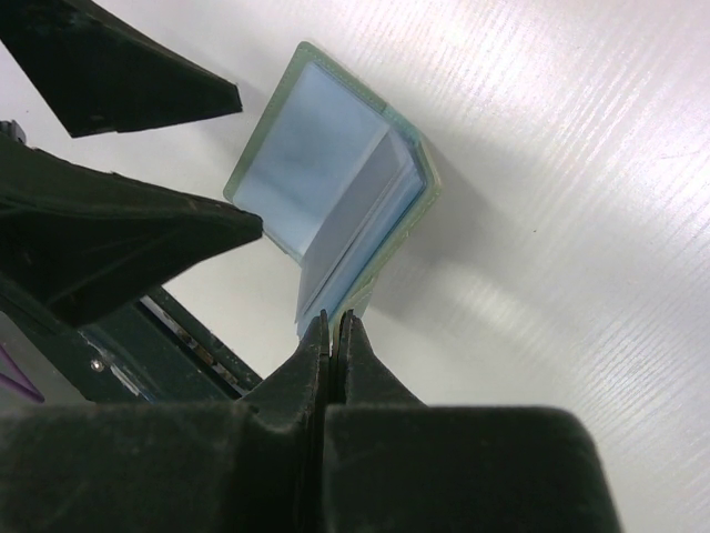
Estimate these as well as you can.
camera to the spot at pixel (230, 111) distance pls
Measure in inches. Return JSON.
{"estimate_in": 8.3}
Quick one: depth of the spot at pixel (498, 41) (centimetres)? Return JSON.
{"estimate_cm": 19.2}
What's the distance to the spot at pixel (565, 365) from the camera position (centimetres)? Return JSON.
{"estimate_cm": 20.8}
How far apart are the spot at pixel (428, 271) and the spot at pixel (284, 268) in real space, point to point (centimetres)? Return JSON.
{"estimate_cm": 9.1}
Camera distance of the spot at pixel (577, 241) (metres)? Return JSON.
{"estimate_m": 0.195}
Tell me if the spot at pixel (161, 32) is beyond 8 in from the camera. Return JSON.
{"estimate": true}
